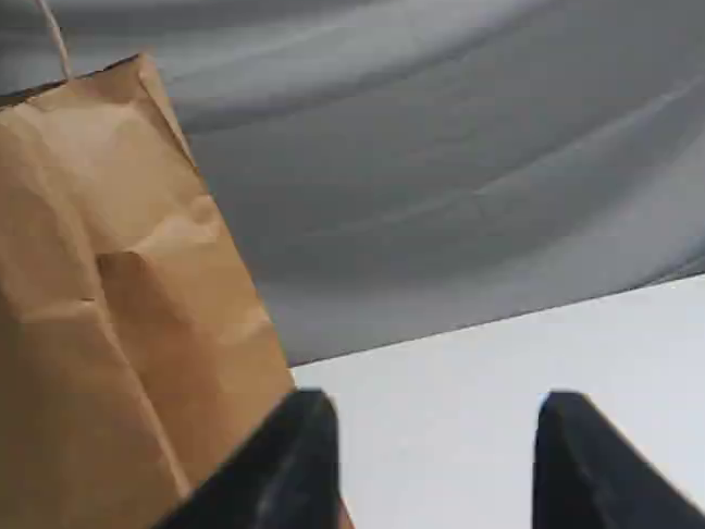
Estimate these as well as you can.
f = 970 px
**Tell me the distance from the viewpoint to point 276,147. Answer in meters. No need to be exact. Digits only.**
1.13

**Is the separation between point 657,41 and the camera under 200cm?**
Yes.

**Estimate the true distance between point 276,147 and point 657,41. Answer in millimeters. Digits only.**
465

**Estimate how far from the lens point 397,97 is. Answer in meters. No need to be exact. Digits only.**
1.11

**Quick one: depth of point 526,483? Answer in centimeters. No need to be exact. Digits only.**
52

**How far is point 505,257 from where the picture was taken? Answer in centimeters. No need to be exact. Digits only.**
122

